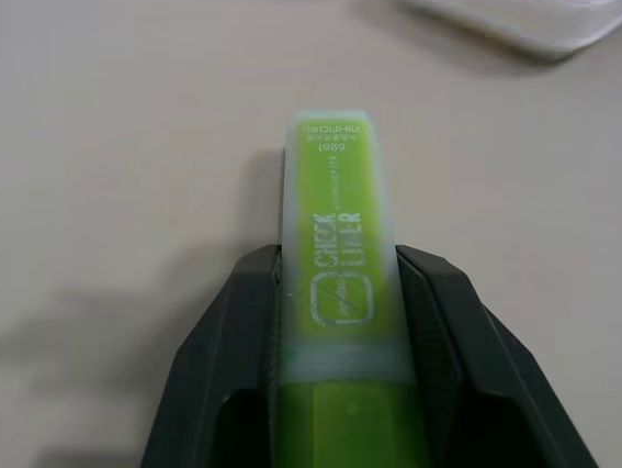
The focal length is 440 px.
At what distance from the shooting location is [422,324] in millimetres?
76

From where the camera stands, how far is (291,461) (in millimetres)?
69

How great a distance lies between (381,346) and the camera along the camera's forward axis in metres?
0.079

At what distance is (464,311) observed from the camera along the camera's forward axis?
0.070m

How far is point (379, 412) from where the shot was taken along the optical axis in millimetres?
72

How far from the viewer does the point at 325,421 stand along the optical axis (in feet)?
0.234

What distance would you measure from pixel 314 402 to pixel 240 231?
0.057m

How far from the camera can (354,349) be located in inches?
3.09

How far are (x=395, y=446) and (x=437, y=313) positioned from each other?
2.3 centimetres

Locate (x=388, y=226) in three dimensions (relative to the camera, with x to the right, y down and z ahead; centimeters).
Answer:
(1.8, -0.2, 10.0)

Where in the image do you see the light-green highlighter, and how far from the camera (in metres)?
[337, 286], 0.087 metres

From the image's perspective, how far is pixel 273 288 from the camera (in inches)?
3.14

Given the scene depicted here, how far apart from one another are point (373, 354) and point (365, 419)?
0.44 inches

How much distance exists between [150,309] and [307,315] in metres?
0.043

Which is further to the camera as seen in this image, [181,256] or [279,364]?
[181,256]

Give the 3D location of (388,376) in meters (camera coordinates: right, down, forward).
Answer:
(0.014, 0.025, 0.076)

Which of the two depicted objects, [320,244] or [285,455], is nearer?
[285,455]

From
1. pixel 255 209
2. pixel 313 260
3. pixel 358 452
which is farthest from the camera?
pixel 255 209
